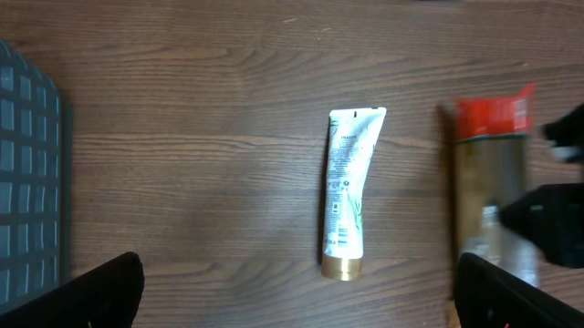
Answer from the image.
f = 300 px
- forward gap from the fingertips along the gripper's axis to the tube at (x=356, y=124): 11 inches.
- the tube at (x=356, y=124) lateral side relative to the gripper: Right.
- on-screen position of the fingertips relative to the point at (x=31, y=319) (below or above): Above.
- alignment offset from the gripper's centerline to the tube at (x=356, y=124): 3 inches right / 2 inches down.
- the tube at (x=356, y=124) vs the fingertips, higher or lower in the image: Higher.
